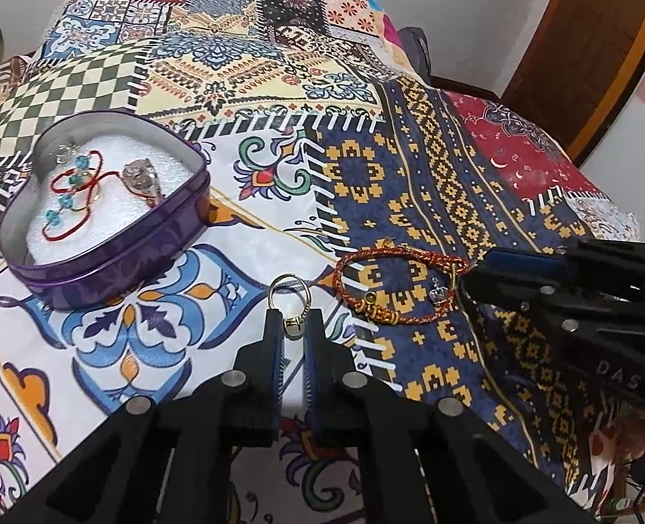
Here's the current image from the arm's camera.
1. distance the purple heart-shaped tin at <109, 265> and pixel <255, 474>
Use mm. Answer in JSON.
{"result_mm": 93}
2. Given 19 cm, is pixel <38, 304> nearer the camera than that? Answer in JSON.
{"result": true}
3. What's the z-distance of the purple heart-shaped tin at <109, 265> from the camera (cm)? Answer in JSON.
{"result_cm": 9.5}
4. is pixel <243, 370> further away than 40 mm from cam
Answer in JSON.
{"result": true}
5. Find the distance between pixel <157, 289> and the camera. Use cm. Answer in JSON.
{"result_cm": 11.6}
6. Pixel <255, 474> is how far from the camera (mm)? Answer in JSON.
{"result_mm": 90}
